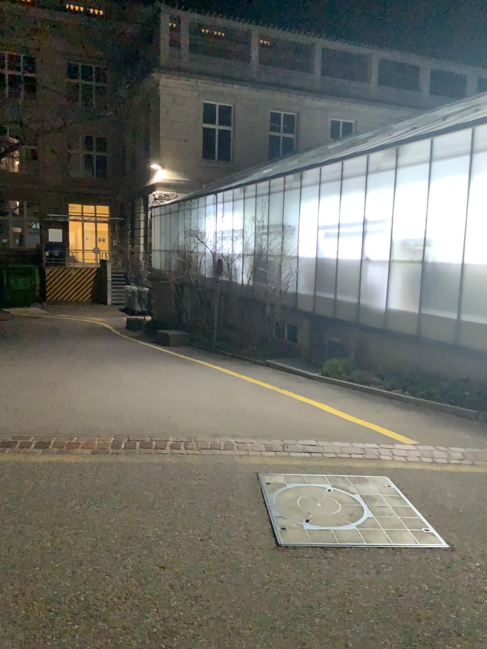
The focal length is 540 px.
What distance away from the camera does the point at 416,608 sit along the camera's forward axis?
2.72m

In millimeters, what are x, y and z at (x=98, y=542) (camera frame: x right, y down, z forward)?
(-846, 1328, 3174)

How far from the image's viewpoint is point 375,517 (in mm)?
3658

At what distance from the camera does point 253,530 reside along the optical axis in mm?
3424

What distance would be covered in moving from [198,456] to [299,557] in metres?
1.68

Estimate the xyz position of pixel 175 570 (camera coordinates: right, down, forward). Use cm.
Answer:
(-37, 138, 293)

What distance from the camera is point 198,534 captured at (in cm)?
332

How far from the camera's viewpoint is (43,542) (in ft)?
10.3

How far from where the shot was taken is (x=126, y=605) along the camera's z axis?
2615 mm

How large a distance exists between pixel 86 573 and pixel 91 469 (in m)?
1.42

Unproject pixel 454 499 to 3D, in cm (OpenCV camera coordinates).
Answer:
(159, 137, 404)

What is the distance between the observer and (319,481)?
166 inches

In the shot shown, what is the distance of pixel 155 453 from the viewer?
4.60 meters

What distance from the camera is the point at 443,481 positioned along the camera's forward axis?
4348 millimetres
